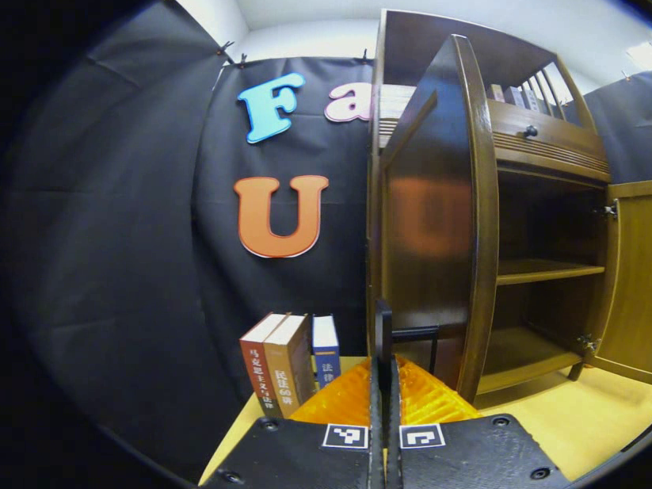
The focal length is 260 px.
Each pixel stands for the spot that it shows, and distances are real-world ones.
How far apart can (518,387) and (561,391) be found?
0.125 meters

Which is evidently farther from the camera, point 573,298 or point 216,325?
point 216,325

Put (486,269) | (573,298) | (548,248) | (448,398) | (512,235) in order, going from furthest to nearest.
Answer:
1. (512,235)
2. (548,248)
3. (573,298)
4. (486,269)
5. (448,398)

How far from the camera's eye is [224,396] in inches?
29.38

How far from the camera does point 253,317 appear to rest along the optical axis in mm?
844

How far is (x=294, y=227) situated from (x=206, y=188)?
35.8cm

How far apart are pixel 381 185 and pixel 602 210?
1.704ft

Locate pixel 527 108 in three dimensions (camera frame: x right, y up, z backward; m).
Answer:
(0.573, 0.494, -0.481)

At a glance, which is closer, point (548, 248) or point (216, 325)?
point (548, 248)

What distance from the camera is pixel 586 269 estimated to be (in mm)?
310

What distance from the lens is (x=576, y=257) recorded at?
40.7cm

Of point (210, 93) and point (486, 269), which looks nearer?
point (486, 269)

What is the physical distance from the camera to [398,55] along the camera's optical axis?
0.555m

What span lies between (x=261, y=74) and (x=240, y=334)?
3.687ft

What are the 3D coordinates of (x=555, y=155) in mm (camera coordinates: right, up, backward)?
(399, 193, -289)

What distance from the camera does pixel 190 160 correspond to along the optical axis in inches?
27.67

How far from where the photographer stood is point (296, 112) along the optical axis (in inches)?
31.38

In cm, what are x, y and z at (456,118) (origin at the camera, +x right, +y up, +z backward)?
(8.4, 10.1, -13.8)

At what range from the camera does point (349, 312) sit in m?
0.829

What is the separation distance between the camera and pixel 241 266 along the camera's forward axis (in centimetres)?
82.8

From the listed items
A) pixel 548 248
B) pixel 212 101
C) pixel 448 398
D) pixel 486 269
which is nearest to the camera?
pixel 448 398

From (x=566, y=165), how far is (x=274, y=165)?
0.815 m

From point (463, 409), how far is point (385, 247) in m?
0.291
